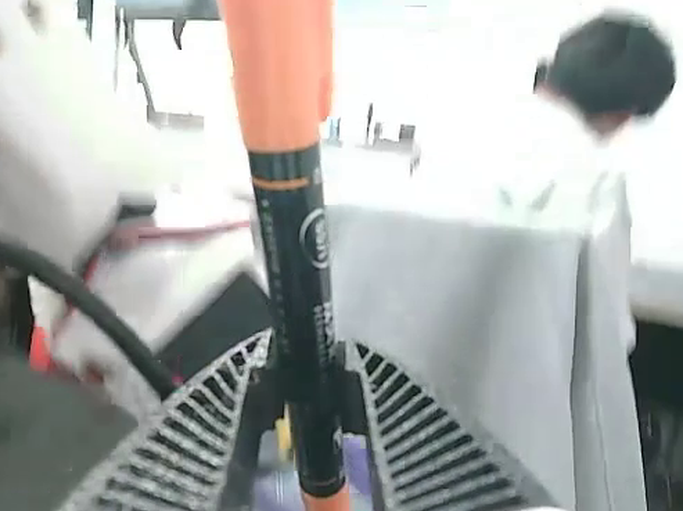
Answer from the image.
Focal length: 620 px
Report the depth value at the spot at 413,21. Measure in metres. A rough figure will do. 2.23 m
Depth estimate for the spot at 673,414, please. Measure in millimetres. 1560 mm
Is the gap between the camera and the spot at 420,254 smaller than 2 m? yes
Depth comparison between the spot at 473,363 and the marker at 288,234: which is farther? the spot at 473,363
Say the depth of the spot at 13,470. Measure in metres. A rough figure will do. 0.48 m
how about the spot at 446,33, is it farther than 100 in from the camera no
